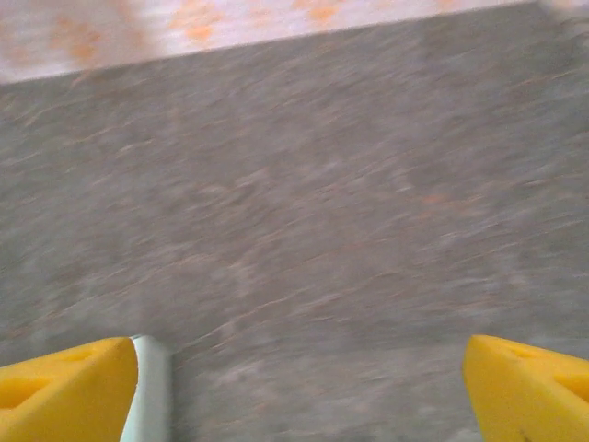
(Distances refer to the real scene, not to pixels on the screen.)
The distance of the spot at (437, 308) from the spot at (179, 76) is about 36.1cm.
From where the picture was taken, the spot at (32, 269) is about 28.2cm away.
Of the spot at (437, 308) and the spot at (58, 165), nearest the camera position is the spot at (437, 308).
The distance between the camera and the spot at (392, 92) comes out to 35.2cm.
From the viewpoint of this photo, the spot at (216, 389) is 21.7cm away.
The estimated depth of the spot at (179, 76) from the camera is 40.8cm.
